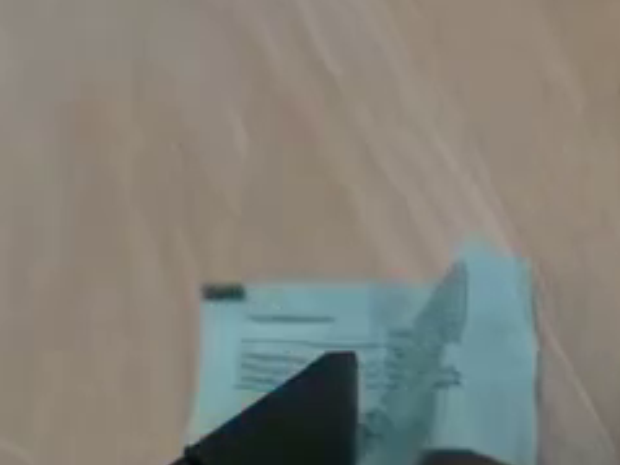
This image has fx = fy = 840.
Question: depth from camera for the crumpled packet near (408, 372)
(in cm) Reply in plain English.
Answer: Measured from the camera, the crumpled packet near (408, 372) is 11.6 cm away.

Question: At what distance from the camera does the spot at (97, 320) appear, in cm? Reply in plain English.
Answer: The spot at (97, 320) has a depth from the camera of 13.9 cm.

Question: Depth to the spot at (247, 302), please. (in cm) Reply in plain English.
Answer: The spot at (247, 302) lies at roughly 13.3 cm from the camera.

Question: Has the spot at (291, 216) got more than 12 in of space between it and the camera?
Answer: No.

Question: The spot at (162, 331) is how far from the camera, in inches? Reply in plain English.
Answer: From the viewpoint of this photo, the spot at (162, 331) is 5.3 in away.

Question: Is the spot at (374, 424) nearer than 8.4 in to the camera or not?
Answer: Yes.

